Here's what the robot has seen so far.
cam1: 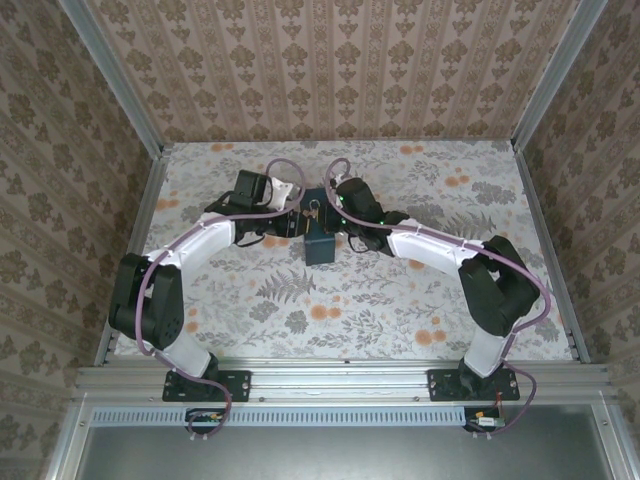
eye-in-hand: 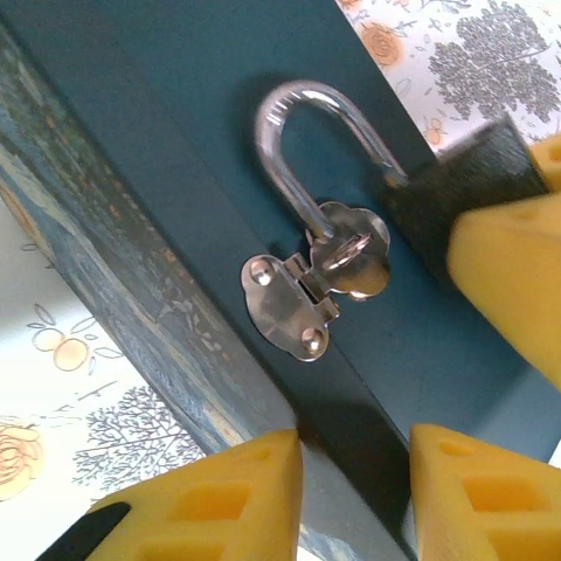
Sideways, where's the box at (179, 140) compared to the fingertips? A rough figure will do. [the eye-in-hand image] 3 cm to the left
